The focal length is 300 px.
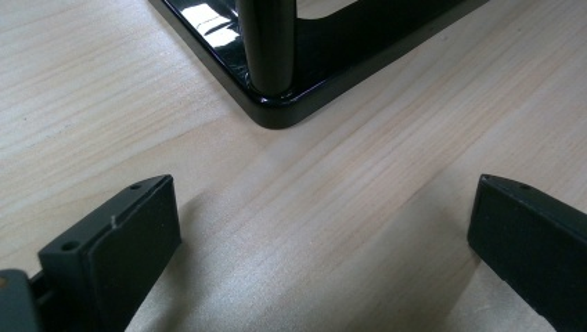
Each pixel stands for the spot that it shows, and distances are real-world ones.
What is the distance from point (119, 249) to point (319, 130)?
7.7 cm

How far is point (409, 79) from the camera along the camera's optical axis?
127 millimetres

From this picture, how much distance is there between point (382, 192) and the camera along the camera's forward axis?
104 millimetres

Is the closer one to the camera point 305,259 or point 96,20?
point 305,259

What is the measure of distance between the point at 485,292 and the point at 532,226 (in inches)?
1.37

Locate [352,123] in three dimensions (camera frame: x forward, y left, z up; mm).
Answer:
(117, -23, 16)

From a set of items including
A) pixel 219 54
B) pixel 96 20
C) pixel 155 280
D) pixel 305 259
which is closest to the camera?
pixel 155 280

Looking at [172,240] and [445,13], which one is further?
[445,13]

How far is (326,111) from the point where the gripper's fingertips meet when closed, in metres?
0.030

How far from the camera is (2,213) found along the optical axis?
3.95 inches

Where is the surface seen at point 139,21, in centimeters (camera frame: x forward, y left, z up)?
(14.2, 7.4, 6.9)

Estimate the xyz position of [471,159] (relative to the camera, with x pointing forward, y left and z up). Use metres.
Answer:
(0.110, -0.065, 0.002)

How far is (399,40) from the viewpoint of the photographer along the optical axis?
122 mm

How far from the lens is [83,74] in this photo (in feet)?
0.419

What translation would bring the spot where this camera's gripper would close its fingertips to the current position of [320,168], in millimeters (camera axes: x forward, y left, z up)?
(-5, 0, 7)

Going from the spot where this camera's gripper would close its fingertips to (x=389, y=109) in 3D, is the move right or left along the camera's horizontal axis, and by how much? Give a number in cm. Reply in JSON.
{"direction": "right", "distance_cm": 2.9}

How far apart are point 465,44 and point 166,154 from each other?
5.42 inches

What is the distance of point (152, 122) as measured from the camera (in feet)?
0.383

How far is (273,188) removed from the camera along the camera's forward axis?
10.4cm

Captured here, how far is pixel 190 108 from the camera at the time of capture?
12.0 cm

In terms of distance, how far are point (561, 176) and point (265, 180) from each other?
0.106 metres

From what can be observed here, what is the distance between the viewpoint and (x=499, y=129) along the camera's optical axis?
116mm

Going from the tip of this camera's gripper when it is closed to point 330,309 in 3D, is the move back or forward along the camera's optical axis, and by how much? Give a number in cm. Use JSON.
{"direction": "back", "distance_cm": 2.6}

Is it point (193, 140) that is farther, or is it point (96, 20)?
point (96, 20)

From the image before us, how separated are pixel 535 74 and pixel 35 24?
8.98 inches

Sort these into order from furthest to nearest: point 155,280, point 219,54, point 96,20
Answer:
point 96,20
point 219,54
point 155,280

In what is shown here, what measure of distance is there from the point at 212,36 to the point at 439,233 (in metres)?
0.111
